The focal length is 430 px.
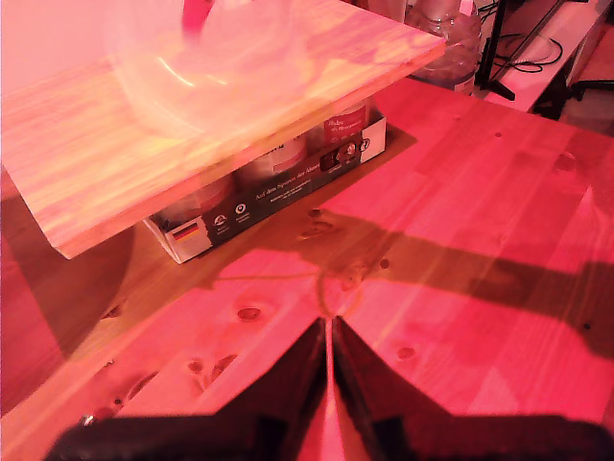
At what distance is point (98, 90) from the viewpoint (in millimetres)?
477

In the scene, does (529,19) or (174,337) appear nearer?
(174,337)

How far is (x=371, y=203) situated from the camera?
0.534m

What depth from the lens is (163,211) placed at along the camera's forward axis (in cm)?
44.7

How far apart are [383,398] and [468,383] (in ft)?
1.073

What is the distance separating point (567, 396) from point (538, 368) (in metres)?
0.029

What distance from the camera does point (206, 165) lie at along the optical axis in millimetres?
378

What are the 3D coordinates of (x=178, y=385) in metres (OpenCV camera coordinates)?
(-0.125, 0.132, 0.391)

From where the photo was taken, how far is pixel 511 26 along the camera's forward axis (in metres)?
1.503

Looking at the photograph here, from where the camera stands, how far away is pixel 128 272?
485 mm

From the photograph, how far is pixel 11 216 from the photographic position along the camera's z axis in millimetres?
559

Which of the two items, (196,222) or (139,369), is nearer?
(139,369)

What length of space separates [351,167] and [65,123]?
0.327 meters

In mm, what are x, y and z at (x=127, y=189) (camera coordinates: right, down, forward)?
(-158, -41, 361)

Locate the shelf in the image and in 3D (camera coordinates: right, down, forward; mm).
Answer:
(86, 163), at (-206, -67, 389)

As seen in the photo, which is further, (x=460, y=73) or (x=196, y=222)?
(x=460, y=73)

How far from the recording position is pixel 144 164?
0.383 metres

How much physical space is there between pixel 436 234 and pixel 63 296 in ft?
1.355
